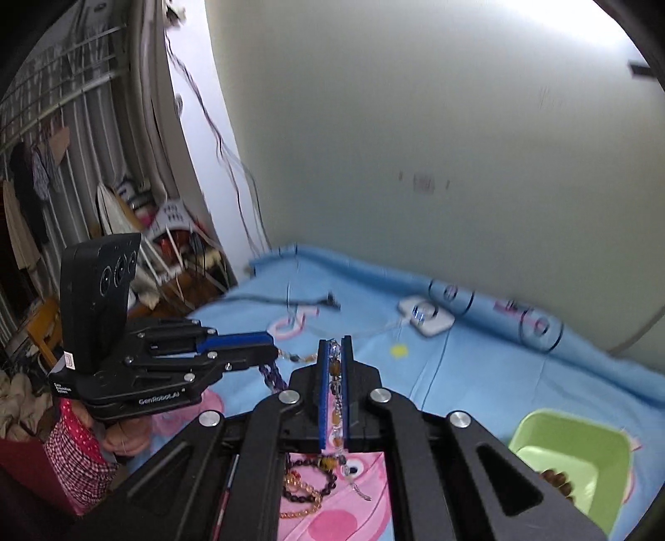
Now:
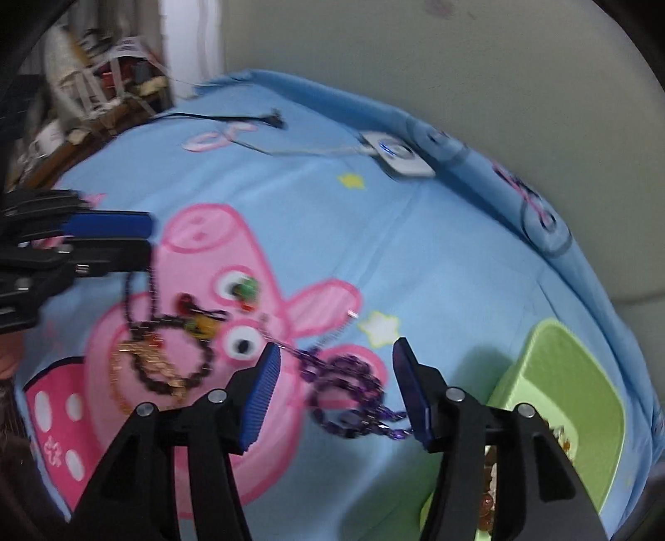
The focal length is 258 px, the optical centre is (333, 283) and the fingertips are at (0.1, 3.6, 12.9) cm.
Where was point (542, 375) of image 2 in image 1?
[546, 440]
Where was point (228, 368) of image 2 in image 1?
[345, 482]
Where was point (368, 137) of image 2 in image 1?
[403, 306]
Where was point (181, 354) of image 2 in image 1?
[313, 480]
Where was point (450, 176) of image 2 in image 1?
[466, 320]
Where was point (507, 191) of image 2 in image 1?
[507, 319]
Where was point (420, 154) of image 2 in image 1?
[442, 306]
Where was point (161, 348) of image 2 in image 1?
[300, 477]
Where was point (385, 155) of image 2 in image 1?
[418, 321]
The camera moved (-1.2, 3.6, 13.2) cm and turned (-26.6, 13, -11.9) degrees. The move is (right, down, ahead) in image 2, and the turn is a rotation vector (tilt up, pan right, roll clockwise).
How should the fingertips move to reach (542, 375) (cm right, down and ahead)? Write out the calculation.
Same point in image 1: (546, 440)
Lens distortion: too large to triangulate
Estimated depth ≈ 13.5 cm
Right of the camera ≈ 15.6 cm
Down from the camera ≈ 6.9 cm
Offset = (right, down, depth) - fingertips = (15.6, 6.9, 13.5) - (0.1, 3.6, 12.9) = (15.5, 3.3, 0.6) cm
Would closing now pinch that exact spot? no
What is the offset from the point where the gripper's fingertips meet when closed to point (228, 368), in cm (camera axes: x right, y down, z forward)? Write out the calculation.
Same point in image 1: (345, 482)
Lens distortion: too large to triangulate
Estimated depth ≈ 13.8 cm
Right of the camera ≈ -6.3 cm
Down from the camera ≈ 5.1 cm
Offset = (right, down, depth) - fingertips = (-6.3, 5.1, 13.8) - (0.1, 3.6, 12.9) = (-6.4, 1.5, 0.9) cm
Would closing now pinch that exact spot? no
